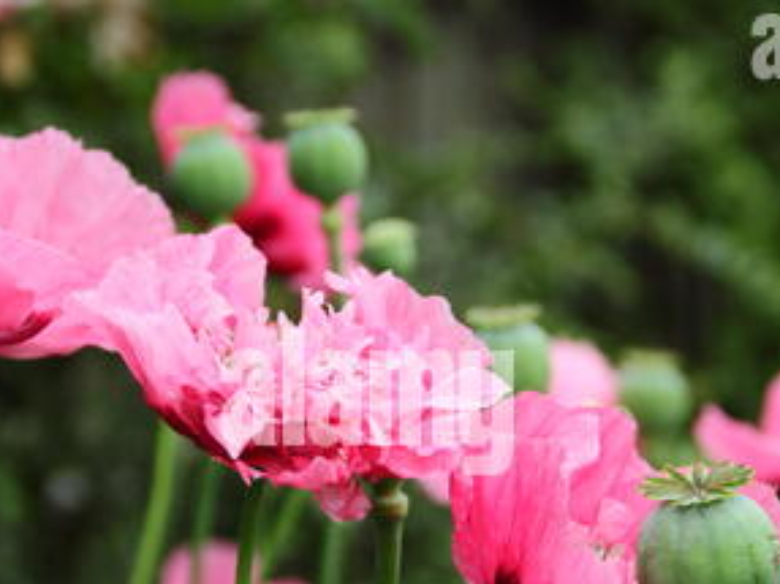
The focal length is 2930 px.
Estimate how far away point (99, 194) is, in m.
0.807
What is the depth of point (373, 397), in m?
0.695
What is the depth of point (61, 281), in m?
0.743
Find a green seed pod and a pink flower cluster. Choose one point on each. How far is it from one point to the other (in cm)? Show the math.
Green seed pod: pixel (707, 550), depth ≈ 67.2 cm
Pink flower cluster: pixel (297, 370), depth ≈ 70.2 cm
Gap across the image ≈ 10.4 cm
Depth gap = 70.2 - 67.2 = 3.0 cm
Distance = √(gap across the image² + depth gap²) = √(10.4² + 3.0²) = 10.8 cm
